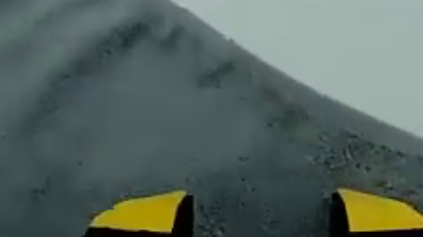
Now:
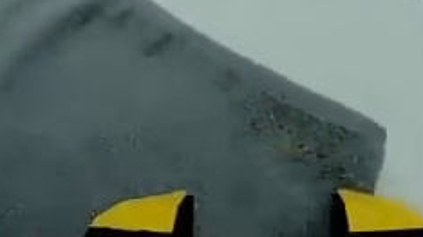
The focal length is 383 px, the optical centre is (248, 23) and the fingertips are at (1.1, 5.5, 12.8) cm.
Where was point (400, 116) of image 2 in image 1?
out of view
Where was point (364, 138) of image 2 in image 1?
out of view
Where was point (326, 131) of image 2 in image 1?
[379, 152]
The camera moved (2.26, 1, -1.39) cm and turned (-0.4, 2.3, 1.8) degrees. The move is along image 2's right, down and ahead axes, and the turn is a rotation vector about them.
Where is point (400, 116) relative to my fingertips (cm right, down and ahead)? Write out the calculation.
Same point in image 1: out of view, so can't triangulate
Depth ≈ 15.6 cm
Right of the camera ≈ 6.7 cm
Down from the camera ≈ 4.1 cm
Offset = (right, down, depth) − fingertips = (6.7, 4.1, 15.6) − (1.1, 5.5, 12.8) = (5.6, -1.4, 2.8) cm
Between the fingers? no
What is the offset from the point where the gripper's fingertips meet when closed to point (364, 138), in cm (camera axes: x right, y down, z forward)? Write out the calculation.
Same point in image 1: out of view, so can't triangulate
Depth ≈ 14.3 cm
Right of the camera ≈ 4.6 cm
Down from the camera ≈ 4.6 cm
Offset = (right, down, depth) − fingertips = (4.6, 4.6, 14.3) − (1.1, 5.5, 12.8) = (3.5, -0.9, 1.5) cm
Between the fingers? no
